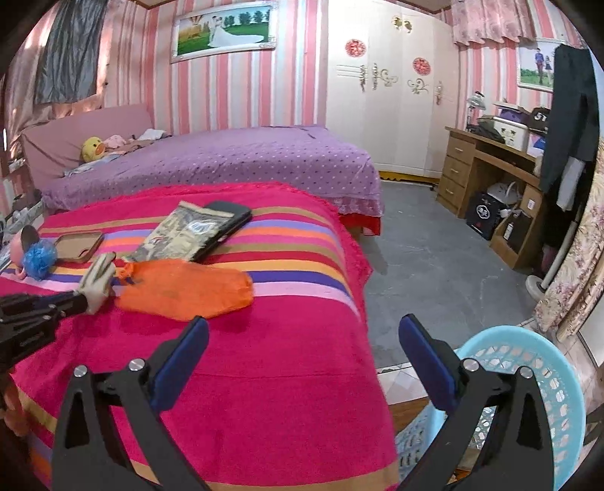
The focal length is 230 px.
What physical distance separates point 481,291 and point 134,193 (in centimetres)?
181.0

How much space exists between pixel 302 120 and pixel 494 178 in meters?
2.219

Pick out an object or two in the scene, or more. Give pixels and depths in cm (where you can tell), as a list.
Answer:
- purple bed (226, 159): 91.5 cm
- light blue basket (536, 363)
- black phone (226, 223): 27.0 cm
- wooden desk (490, 176): 141.1 cm

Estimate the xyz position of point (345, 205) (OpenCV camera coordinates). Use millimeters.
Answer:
(189, -189, 1016)

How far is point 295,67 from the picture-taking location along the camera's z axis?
216.3 centimetres

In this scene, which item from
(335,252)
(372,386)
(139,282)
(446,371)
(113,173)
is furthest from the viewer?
(113,173)

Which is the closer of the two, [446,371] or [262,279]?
[446,371]

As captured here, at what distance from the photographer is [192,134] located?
1944 millimetres

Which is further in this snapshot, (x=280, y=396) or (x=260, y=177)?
(x=260, y=177)

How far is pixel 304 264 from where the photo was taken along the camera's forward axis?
0.257 meters

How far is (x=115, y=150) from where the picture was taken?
1480 mm

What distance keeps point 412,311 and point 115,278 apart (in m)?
0.956

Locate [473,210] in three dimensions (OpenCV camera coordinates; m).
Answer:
(1.390, -0.309, 1.511)

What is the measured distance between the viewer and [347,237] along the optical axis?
1.452 ft

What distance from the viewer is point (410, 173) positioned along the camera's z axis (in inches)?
92.75

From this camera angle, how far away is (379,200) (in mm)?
975

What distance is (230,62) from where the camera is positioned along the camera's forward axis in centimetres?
203.9

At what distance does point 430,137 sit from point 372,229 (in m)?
1.915
